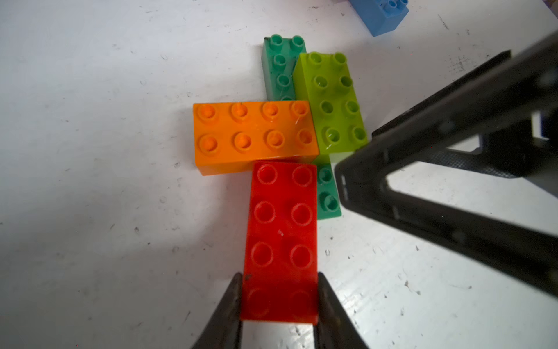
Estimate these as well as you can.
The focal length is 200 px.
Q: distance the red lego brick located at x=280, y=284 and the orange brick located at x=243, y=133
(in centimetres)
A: 6.6
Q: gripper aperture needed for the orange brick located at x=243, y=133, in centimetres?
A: 3.0
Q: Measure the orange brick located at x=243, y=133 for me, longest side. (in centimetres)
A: 6.1
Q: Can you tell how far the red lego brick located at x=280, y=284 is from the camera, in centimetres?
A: 8.0
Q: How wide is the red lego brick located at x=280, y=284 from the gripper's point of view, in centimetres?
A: 3.0
